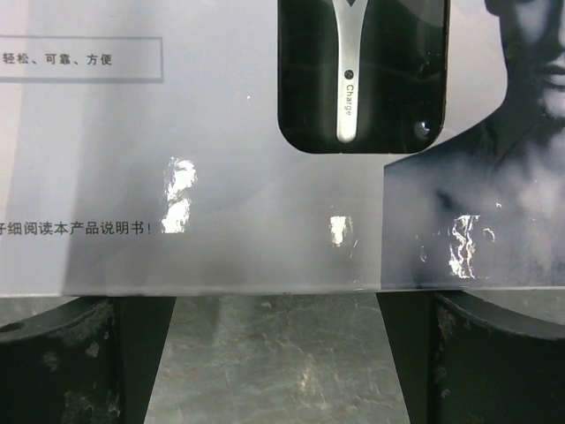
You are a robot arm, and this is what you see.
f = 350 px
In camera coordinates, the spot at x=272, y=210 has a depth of 92 millimeters.
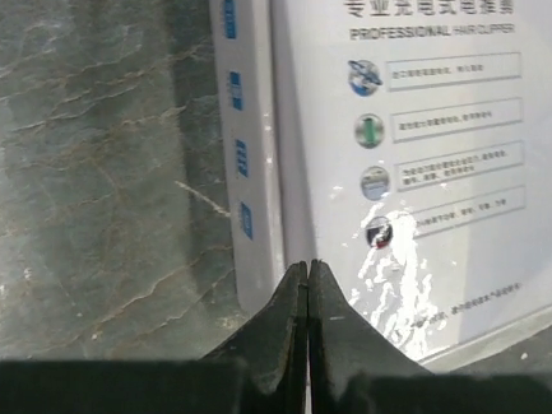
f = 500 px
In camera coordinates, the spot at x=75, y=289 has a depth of 244 millimeters.
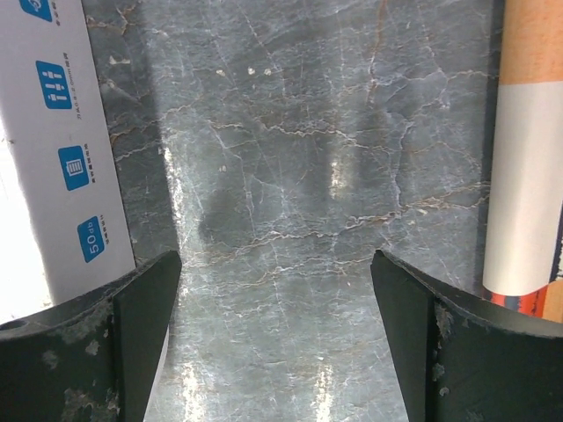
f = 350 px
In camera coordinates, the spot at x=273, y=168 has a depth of 161 millimeters.
